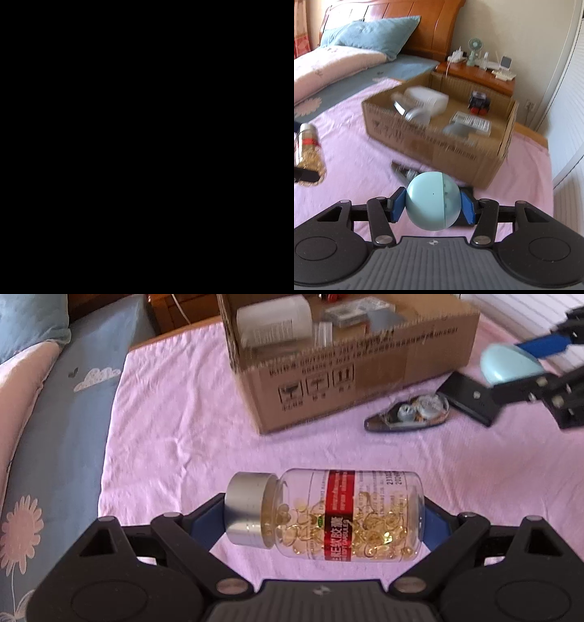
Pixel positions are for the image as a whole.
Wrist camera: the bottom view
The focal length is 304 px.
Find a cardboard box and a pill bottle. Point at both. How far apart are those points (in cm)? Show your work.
Cardboard box: at (365, 380), depth: about 27.0 cm
Pill bottle: at (345, 514), depth: about 11.9 cm
Offset across the image: about 8.3 cm
Depth offset = 27.0 - 11.9 = 15.1 cm
Distance = sqrt(offset across the image^2 + depth offset^2) = sqrt(8.3^2 + 15.1^2) = 17.2 cm
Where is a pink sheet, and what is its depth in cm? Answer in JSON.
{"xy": [170, 413], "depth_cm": 30.3}
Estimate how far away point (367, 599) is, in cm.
5.5
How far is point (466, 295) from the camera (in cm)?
63.2
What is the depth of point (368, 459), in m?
0.25
